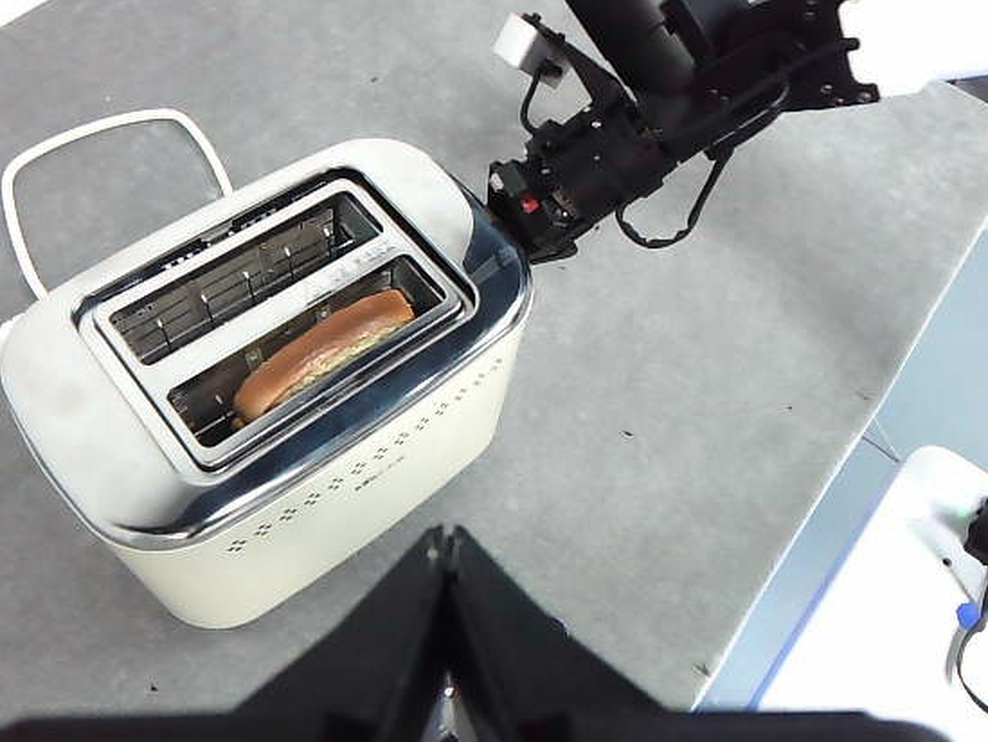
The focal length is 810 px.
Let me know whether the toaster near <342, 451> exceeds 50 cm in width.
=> No.
